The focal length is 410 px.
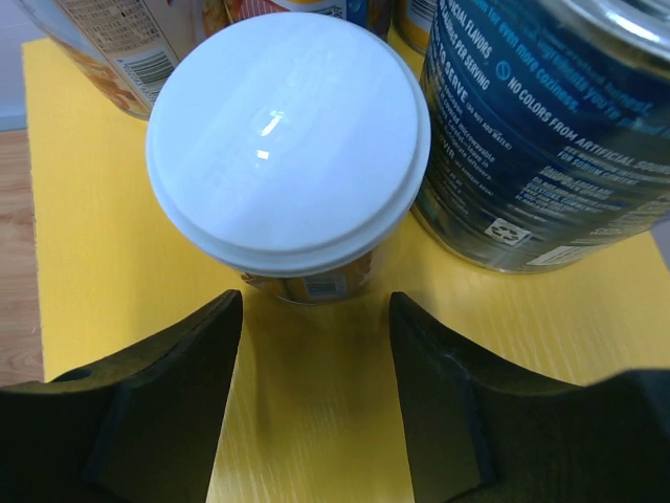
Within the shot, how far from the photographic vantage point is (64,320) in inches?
6.24

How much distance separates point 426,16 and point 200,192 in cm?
13.0

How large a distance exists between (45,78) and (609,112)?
0.224m

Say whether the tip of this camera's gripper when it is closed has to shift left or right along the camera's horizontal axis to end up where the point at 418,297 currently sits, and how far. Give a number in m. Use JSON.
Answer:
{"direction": "right", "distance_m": 0.039}

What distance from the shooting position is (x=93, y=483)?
62 mm

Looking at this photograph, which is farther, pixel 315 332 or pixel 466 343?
pixel 315 332

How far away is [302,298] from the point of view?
14.5cm

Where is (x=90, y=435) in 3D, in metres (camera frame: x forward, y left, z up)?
(0.057, 0.034, -0.026)

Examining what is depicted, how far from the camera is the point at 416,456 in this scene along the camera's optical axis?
10.3 centimetres

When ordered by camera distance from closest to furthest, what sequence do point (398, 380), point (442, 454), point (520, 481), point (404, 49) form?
point (520, 481), point (442, 454), point (398, 380), point (404, 49)

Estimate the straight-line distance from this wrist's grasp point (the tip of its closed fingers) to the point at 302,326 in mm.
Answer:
11

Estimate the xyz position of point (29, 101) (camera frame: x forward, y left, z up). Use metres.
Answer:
(0.185, 0.139, 0.068)

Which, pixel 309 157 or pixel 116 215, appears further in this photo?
pixel 116 215

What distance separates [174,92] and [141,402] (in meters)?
0.068

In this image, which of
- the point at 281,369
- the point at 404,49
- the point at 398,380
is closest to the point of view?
the point at 398,380

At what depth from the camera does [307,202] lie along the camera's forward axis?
8.6 centimetres

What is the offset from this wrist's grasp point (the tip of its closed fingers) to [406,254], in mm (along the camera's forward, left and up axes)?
(8, -35, 17)

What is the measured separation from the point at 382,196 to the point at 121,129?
14.5 cm

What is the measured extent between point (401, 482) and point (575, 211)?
10.5cm

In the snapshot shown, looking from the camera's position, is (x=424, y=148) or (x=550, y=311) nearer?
(x=424, y=148)

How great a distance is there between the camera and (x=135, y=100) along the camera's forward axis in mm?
162

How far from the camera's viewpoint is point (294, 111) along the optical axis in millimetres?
91

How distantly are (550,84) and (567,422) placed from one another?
2.04 inches

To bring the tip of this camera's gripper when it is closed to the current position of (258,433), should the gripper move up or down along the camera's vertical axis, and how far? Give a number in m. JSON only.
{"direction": "down", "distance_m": 0.046}

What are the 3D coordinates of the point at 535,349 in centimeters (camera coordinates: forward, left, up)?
(14.6, -7.3, -3.6)

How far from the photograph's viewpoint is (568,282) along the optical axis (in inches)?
5.94

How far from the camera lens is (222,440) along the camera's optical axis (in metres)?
0.144
